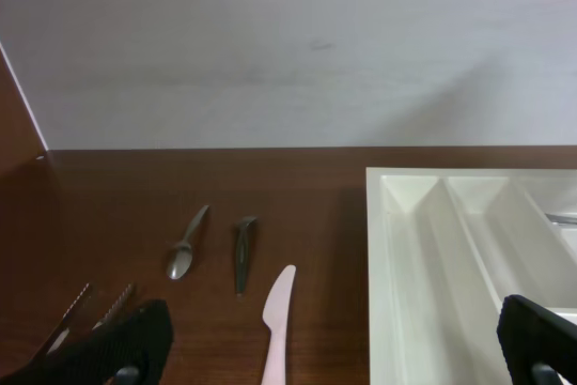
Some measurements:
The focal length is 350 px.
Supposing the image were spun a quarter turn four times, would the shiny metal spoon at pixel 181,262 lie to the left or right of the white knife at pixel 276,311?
Left.
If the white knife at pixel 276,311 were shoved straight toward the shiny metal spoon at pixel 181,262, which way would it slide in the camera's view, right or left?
Left.
